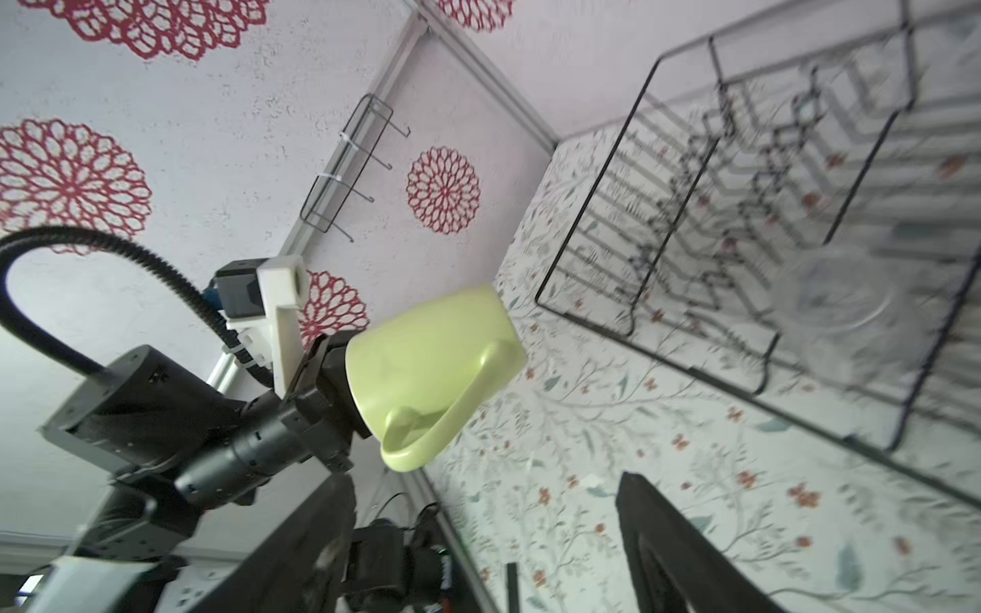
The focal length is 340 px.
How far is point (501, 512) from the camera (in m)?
0.47
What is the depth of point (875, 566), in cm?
22.0
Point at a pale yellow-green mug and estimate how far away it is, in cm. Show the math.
Position in the image: (427, 364)
Edge pixels: (361, 414), (518, 338)
Span in the image = sqrt((518 - 361)^2 + (414 - 338)^2) = 174 px
Real span ≈ 10.1 cm
Depth = focal length * real span / span in the image = 340 * 10.1 / 174 = 19.7 cm
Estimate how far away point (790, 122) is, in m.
0.39
